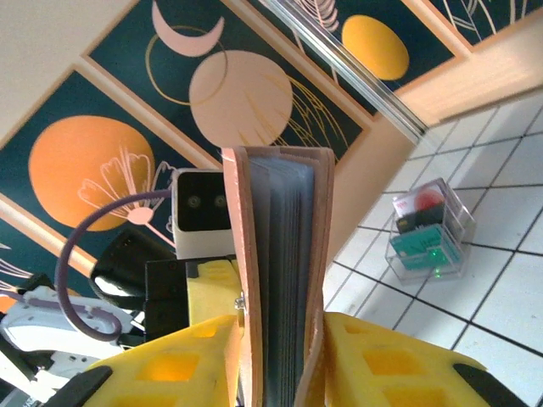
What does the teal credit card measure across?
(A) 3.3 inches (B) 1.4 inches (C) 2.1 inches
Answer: C
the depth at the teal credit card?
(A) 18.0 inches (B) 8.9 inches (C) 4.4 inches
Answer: A
